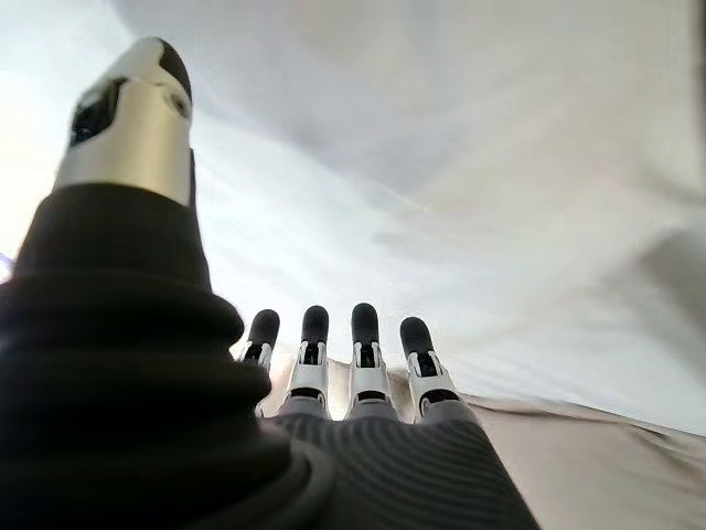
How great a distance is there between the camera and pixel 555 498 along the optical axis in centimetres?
46.7

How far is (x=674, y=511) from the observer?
0.39 m

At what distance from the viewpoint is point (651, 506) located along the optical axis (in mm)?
400

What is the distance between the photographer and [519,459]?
51.1 centimetres

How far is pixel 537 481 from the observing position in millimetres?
485

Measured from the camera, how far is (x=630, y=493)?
409 millimetres
